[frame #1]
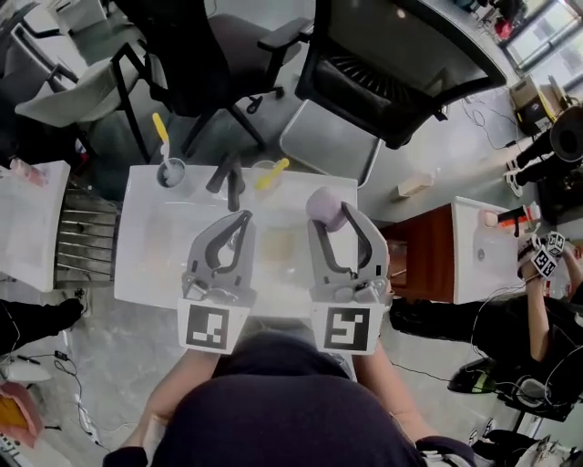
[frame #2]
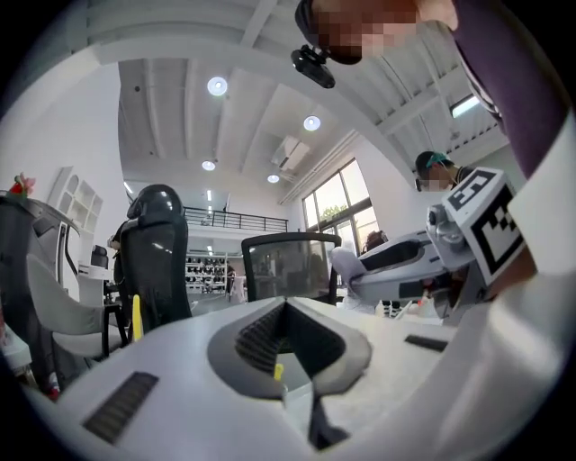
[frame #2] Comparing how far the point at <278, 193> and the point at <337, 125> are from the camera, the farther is the point at <278, 193>.
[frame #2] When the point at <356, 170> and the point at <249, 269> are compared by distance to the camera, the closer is the point at <249, 269>.
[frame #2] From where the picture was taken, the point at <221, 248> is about 5.87 meters away.
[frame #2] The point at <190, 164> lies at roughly 5.06 meters from the camera.
